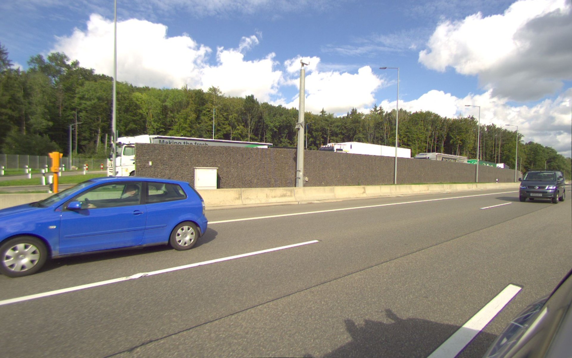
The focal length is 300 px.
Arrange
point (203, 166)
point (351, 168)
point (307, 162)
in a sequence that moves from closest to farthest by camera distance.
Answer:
point (203, 166) < point (307, 162) < point (351, 168)

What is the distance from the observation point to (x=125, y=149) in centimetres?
2293

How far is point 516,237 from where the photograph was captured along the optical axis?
24.1ft

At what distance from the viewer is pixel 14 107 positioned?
6757 cm

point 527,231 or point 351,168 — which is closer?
point 527,231

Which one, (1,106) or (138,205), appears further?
(1,106)

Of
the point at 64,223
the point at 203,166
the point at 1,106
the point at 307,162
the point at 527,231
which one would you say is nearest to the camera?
the point at 64,223

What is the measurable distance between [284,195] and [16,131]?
224ft

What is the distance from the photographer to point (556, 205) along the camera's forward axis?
15.9 m

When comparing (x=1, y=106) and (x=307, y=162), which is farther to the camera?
(x=1, y=106)

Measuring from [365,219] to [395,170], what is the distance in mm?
22859

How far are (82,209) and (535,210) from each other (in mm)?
17280

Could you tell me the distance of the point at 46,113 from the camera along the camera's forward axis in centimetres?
7196

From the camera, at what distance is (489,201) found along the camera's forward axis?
18.2 m

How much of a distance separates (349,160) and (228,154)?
11.7m

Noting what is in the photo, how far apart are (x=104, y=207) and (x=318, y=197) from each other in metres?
13.8

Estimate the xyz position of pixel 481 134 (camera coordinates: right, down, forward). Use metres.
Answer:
(31.98, -6.40, 47.41)

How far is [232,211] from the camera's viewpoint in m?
12.3

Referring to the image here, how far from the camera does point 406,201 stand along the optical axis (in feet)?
58.2

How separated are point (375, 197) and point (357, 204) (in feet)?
17.9

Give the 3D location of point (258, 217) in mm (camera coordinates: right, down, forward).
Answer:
(-859, 1426, 10555)

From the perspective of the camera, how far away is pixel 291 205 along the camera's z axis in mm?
14700

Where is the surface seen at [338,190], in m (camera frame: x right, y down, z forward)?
(3.66, 0.91, 19.21)
